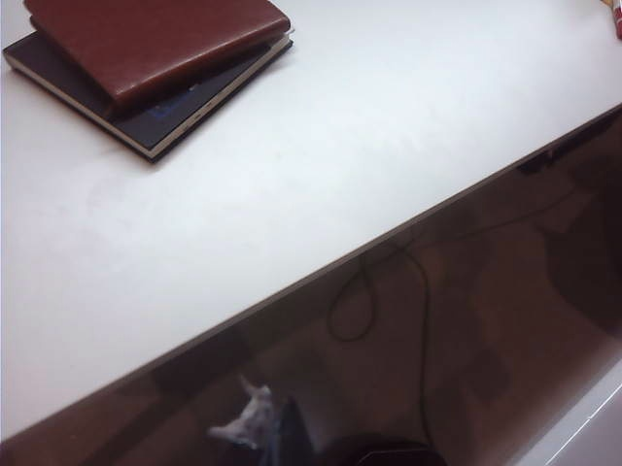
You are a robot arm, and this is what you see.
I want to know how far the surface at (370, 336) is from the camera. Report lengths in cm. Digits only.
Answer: 118
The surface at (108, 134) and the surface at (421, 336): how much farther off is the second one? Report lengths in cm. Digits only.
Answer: 79
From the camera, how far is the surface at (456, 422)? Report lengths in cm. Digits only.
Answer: 112
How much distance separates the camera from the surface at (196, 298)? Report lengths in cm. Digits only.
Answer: 37
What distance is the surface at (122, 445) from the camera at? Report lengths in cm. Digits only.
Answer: 95
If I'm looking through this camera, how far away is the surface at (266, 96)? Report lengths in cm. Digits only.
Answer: 49
